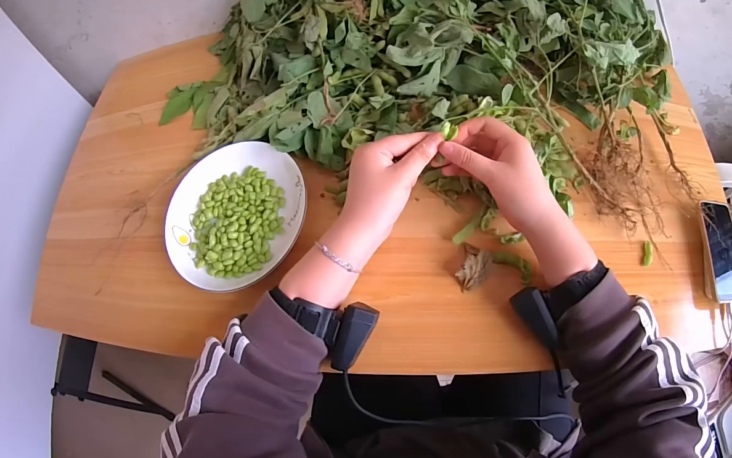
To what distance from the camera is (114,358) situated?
45.73 inches

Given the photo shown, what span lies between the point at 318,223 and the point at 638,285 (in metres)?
0.41

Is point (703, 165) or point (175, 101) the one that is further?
point (175, 101)

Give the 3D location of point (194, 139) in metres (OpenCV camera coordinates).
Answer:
(-0.277, -0.144, 0.552)

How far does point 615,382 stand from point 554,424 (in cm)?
21.7

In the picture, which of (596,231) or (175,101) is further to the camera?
(175,101)

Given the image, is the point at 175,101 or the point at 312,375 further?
the point at 175,101

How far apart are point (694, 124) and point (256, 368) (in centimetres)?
75.1

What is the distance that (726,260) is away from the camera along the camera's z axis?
0.34 metres

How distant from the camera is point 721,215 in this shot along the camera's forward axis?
1.188ft

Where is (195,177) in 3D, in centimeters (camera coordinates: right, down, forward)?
(-23.8, -7.3, 48.7)

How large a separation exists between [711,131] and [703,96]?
0.656 feet

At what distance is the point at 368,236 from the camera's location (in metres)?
0.36

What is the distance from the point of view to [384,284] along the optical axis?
436 mm

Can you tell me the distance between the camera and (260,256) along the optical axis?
44.1 cm

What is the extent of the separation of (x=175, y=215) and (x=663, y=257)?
2.137 feet

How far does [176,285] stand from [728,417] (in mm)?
1111

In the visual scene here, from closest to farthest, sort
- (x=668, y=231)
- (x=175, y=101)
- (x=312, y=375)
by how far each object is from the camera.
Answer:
(x=312, y=375)
(x=668, y=231)
(x=175, y=101)

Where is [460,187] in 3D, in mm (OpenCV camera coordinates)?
(111, -50, 439)

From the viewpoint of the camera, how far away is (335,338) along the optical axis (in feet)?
1.20

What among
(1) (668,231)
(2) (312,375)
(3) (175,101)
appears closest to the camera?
(2) (312,375)

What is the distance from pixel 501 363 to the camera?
0.38 metres

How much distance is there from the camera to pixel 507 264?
404 mm
